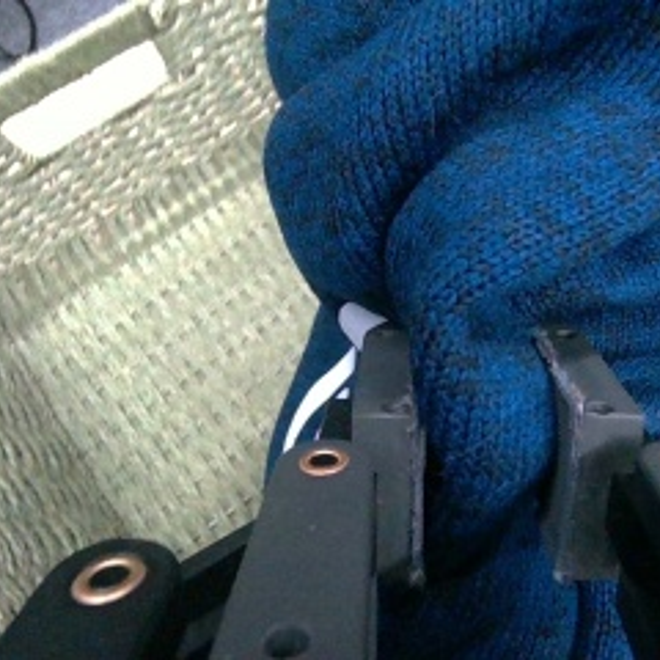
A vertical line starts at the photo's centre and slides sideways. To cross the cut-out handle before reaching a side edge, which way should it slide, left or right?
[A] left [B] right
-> [A] left
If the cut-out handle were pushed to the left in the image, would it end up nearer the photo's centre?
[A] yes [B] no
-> [B] no
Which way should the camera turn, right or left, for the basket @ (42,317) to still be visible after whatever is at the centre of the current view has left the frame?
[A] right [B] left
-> [B] left
